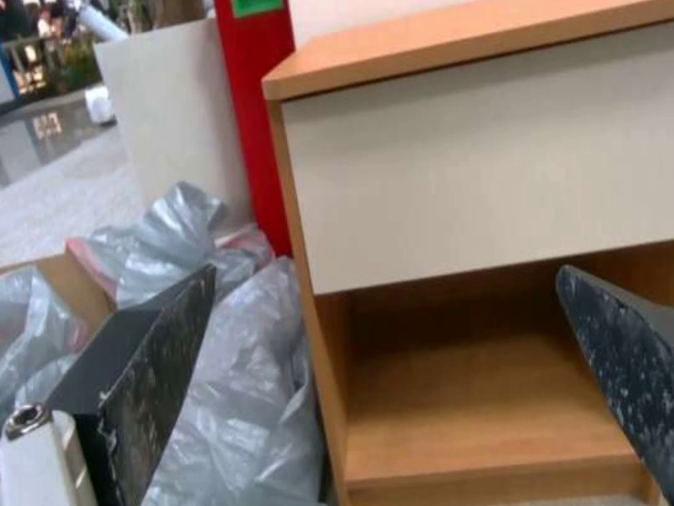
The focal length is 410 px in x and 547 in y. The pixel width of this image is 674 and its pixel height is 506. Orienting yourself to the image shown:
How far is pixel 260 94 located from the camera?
0.835 metres

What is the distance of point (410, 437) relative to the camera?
532 millimetres

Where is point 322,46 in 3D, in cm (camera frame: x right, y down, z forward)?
(-1.7, -17.5, 47.3)

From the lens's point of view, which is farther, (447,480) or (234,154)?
(234,154)

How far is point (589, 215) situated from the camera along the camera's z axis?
367 mm

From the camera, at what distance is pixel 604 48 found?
1.039ft

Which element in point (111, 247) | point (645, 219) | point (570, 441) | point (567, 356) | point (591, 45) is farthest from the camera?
point (111, 247)

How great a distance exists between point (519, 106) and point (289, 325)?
331 millimetres

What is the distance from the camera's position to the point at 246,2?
784 millimetres

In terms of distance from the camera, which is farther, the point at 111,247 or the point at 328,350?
the point at 111,247

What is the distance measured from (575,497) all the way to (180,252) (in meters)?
0.691

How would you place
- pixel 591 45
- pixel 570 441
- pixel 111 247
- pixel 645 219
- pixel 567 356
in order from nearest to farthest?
pixel 591 45 < pixel 645 219 < pixel 570 441 < pixel 567 356 < pixel 111 247

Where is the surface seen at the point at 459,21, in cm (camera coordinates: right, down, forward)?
(12.3, -17.4, 41.5)

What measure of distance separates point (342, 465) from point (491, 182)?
0.306m

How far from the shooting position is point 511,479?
491 mm

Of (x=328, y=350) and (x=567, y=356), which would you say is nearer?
(x=328, y=350)

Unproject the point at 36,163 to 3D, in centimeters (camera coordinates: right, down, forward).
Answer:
(-212.1, -47.4, 296.8)

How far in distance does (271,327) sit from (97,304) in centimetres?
43.0

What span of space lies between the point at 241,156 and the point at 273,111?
2.159 ft

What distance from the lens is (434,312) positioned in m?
0.716

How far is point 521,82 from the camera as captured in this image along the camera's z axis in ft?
1.086

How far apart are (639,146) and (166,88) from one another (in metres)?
0.862

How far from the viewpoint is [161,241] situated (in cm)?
77.3
